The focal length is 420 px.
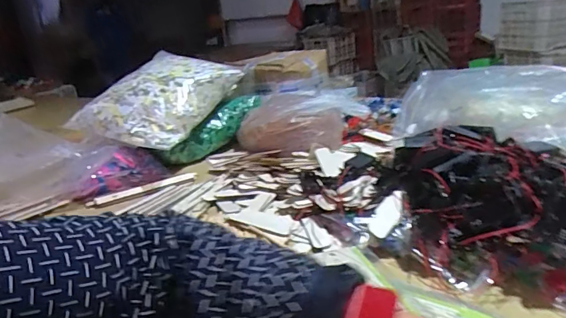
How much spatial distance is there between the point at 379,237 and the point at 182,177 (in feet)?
1.617

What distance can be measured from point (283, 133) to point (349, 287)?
0.682 meters

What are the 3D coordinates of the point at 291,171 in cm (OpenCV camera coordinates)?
(1.6, 2.4, 81.2)

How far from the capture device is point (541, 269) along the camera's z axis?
504 mm

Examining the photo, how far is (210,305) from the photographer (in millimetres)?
283

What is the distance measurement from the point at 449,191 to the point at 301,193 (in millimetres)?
254

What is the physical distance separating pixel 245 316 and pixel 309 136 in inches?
27.84

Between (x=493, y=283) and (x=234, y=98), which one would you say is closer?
(x=493, y=283)

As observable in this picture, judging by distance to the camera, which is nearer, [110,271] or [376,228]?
[110,271]

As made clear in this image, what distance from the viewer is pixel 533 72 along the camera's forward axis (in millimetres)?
814

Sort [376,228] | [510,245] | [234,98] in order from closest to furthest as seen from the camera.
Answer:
1. [510,245]
2. [376,228]
3. [234,98]

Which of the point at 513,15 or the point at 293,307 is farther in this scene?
the point at 513,15

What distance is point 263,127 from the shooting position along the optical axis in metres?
0.974

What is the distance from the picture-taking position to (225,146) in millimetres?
1039

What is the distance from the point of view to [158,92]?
939 millimetres

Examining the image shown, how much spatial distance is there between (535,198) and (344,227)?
24.6 centimetres

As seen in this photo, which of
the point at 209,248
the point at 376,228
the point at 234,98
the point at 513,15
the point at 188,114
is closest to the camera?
the point at 209,248

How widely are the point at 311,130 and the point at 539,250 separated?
54.0cm

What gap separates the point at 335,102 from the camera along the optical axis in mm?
1037

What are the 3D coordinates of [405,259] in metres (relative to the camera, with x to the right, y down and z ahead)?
(0.167, 0.137, 0.569)

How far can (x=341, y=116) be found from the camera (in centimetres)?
112.0

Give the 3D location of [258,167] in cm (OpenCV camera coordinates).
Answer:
(-5.1, 1.9, 88.0)

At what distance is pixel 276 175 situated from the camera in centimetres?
82.9
